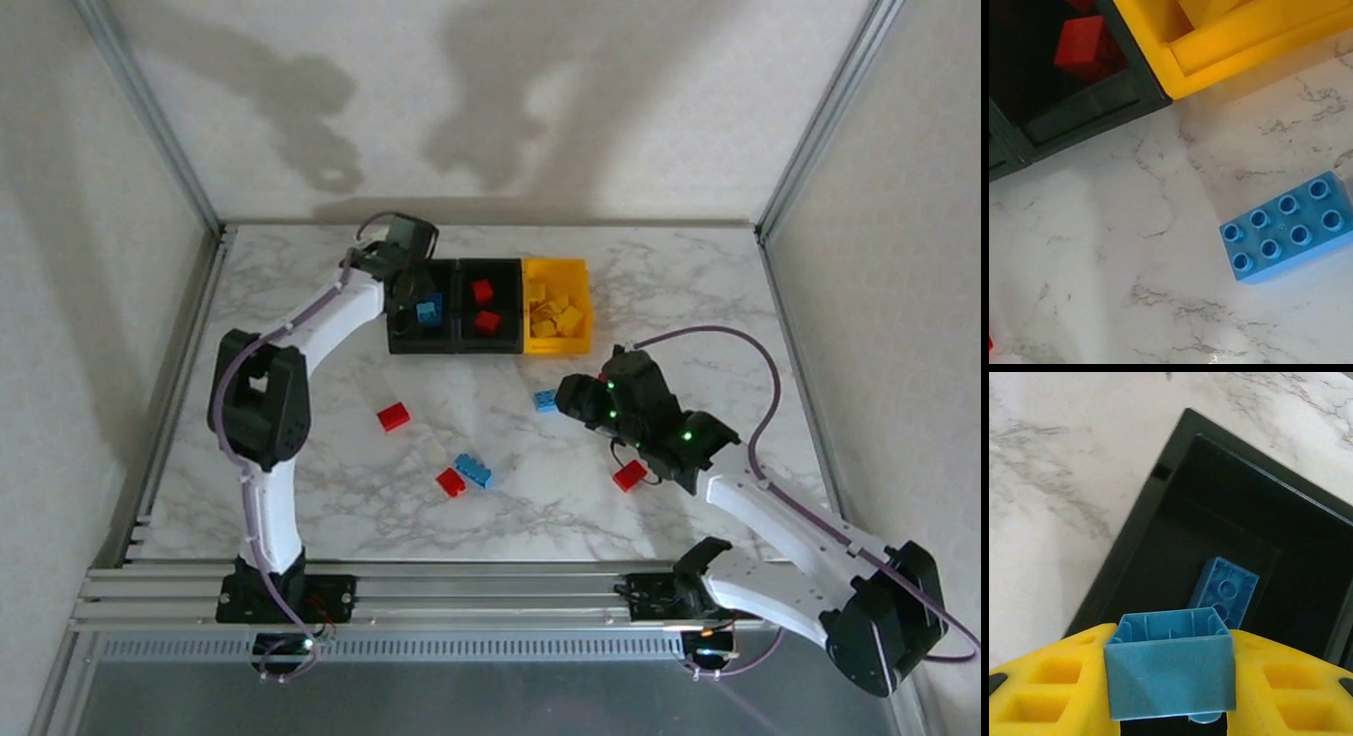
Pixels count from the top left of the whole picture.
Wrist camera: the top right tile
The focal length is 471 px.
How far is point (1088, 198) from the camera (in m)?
0.330
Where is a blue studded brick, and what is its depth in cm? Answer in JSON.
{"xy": [1290, 226], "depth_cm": 22.5}
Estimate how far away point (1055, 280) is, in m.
0.335
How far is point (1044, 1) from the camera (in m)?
0.354
